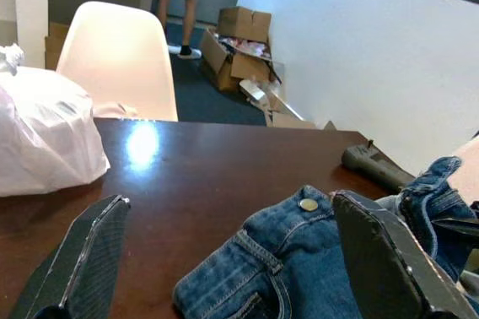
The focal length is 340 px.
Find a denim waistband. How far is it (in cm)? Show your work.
Location: (255, 250)
Opposite edges: (185, 317), (320, 192)
Span in pixels = sqrt((320 - 185)**2 + (317 - 192)**2) = 184 px
Real span ~ 18.5 cm
Distance = focal length * real span / span in pixels = 340 * 18.5 / 184 = 34.2 cm
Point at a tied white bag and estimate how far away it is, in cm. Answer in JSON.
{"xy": [18, 134], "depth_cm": 34.8}
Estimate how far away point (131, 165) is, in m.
0.508
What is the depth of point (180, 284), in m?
0.345
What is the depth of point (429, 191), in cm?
27.6
